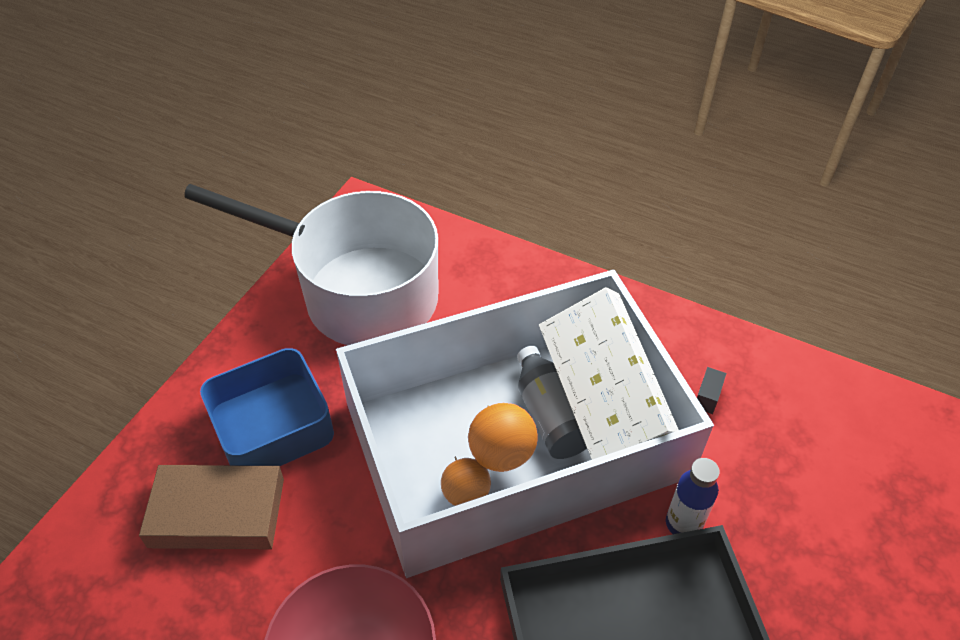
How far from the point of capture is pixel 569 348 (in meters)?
1.08

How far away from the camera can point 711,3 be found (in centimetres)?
299.7

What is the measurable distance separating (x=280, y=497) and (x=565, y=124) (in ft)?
5.78

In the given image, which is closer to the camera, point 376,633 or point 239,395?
point 376,633

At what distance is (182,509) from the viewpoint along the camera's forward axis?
1039 millimetres

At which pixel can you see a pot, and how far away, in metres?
[356,260], 1.337 metres

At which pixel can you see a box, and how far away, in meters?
[213, 507], 1.041 meters

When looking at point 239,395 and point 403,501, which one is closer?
point 403,501

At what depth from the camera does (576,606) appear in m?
1.00

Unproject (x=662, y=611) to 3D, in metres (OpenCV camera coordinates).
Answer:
(0.207, 0.330, 0.997)

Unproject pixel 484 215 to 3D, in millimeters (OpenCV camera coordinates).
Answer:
(12, -277, 2337)

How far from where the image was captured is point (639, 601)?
1005 millimetres

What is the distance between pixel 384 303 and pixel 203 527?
35.7 cm

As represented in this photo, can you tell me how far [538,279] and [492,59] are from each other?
1.65 meters

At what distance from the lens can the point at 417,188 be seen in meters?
2.40

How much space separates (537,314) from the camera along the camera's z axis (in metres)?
1.17

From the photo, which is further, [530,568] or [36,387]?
[36,387]

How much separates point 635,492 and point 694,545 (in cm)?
9.2

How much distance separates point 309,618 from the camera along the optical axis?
3.215 ft
